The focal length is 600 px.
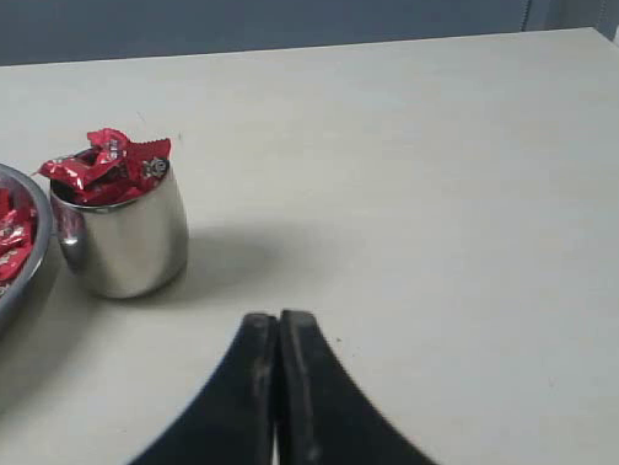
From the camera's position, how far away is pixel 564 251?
15.70 inches

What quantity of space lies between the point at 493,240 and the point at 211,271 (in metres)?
0.185

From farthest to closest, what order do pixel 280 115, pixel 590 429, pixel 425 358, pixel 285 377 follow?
pixel 280 115 > pixel 425 358 > pixel 590 429 > pixel 285 377

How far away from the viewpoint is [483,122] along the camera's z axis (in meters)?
0.524

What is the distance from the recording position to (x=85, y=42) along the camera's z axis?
91.3 centimetres

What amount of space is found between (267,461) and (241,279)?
0.308m

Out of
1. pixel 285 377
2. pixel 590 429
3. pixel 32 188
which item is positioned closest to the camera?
pixel 285 377

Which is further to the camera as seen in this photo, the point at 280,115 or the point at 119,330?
the point at 280,115

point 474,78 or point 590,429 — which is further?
point 474,78

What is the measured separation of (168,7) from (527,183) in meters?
0.648

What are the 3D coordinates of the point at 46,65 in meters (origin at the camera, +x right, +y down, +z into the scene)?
(-0.280, -0.177, 0.627)

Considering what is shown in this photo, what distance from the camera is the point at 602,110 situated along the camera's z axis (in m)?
0.537

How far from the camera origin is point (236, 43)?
938 mm

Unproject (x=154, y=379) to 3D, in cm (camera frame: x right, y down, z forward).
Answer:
(-8.2, 7.7, 32.3)

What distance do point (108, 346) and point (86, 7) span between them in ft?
2.321

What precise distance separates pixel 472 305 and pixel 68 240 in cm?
23.4

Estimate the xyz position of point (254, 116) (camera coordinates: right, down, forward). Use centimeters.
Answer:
(-4.9, -10.4, 53.7)

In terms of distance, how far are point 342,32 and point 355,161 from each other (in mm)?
538

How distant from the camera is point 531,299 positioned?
36.7 cm

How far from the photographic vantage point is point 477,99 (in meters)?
0.558

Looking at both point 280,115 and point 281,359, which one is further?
point 280,115

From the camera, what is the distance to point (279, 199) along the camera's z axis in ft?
1.442

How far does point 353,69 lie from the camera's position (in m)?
0.610
